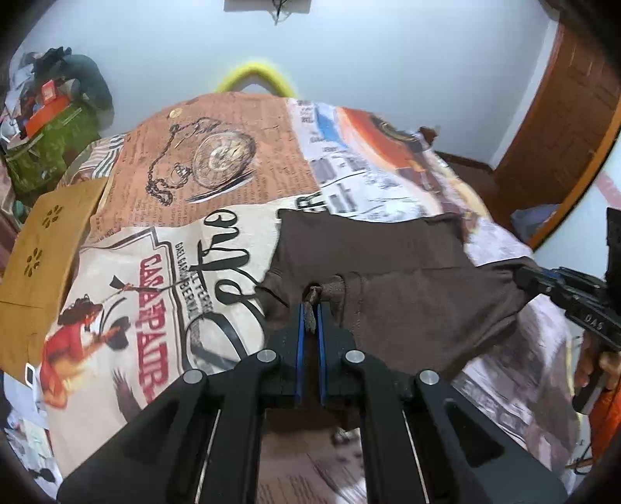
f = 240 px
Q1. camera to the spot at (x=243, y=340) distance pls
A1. 0.189 meters from the camera.

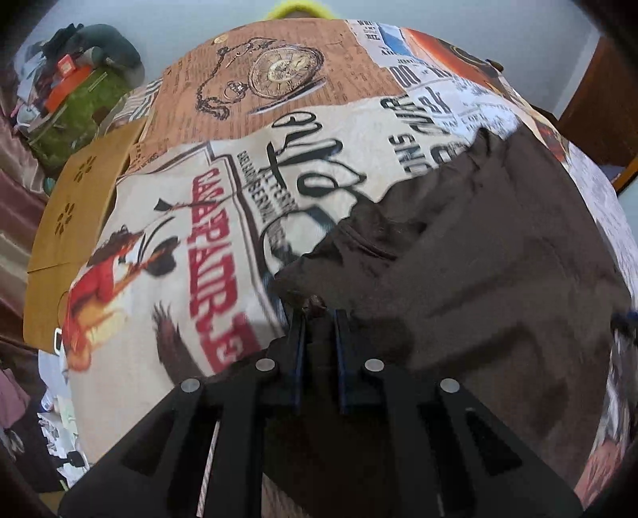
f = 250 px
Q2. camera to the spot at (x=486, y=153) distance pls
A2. 0.157 meters from the camera.

